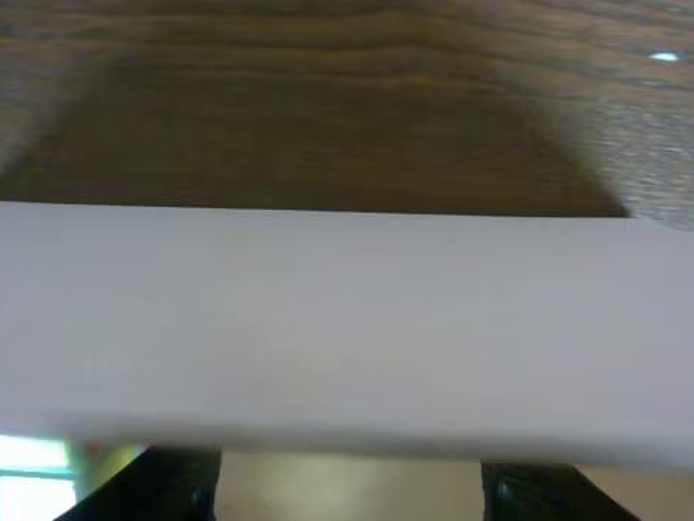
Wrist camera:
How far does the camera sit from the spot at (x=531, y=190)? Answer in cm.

Around 12.6 centimeters.

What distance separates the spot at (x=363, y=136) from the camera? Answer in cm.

About 12.4 centimeters.

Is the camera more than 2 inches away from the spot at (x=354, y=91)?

Yep

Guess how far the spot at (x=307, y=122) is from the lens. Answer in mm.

It's roughly 124 millimeters from the lens.

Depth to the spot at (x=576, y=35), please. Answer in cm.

11.7 centimeters or so.

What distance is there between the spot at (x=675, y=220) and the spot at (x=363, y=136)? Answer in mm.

Around 87 millimeters.

